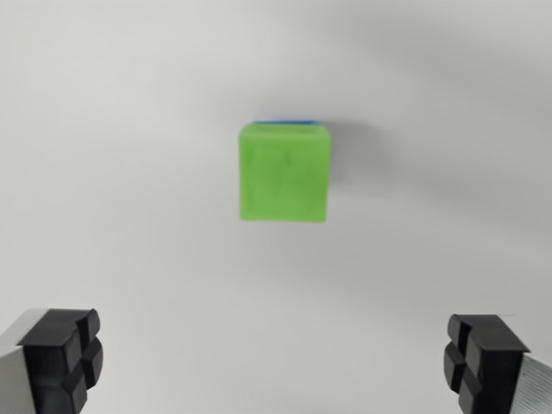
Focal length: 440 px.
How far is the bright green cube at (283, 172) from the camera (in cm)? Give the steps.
Real size ≈ 5.3 cm
Endpoints: (240, 172), (328, 172)
Apparent size = 328 - 240 = 88 px
Depth = focal length × real size / apparent size = 440 × 5.3 / 88 = 26.5 cm
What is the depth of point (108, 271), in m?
0.401
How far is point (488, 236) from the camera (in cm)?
38.2
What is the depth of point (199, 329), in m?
0.416
